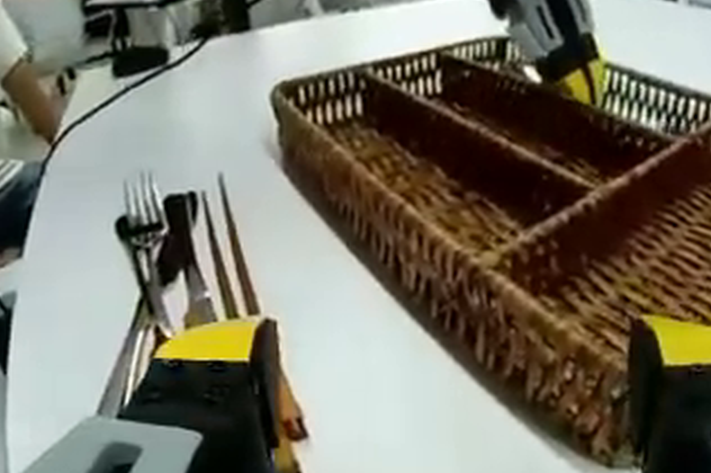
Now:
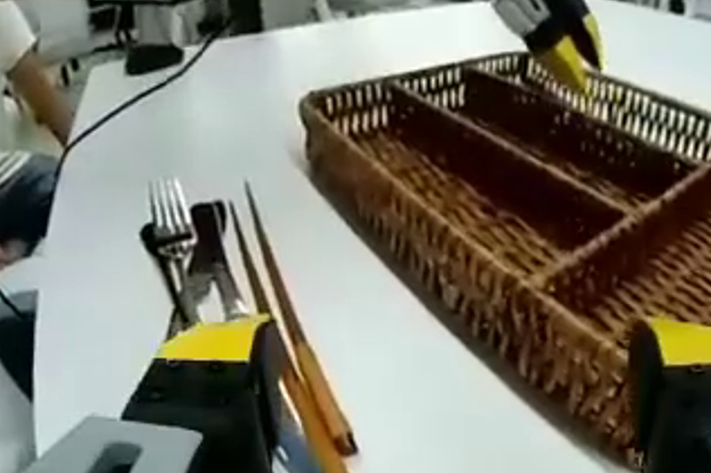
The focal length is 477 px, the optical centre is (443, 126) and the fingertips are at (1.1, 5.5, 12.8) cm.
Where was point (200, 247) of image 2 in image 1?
[170, 236]
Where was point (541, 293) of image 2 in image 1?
[491, 271]
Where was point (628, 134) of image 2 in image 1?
[607, 113]
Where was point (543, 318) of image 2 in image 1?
[493, 296]
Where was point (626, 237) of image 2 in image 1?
[590, 213]
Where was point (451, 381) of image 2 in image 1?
[407, 365]
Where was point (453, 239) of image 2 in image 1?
[407, 218]
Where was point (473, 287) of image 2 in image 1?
[428, 266]
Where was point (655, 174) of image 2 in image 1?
[628, 150]
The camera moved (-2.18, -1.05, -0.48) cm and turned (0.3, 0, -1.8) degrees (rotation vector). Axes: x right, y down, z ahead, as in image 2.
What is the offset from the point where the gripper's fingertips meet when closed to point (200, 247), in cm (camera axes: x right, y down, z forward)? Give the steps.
Same point in image 1: (170, 236)
Lens distortion: too large to triangulate
Depth ≈ 26.3 cm
Right of the camera ≈ -15.2 cm
Down from the camera ≈ 7.6 cm
From the fingertips = (right, down, depth) - fingertips = (-15.2, 7.6, 26.3) - (1.1, 5.5, 12.8) = (-16.3, 2.1, 13.5) cm
Would the fingertips close on that exact spot? no
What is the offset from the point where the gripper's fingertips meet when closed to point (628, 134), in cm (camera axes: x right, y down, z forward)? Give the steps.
Same point in image 1: (607, 113)
Lens distortion: too large to triangulate
Depth ≈ 32.3 cm
Right of the camera ≈ 13.2 cm
Down from the camera ≈ 0.6 cm
From the fingertips = (right, down, depth) - fingertips = (13.2, 0.6, 32.3) - (1.1, 5.5, 12.8) = (12.1, -4.9, 19.5) cm
Would the fingertips close on that exact spot? no
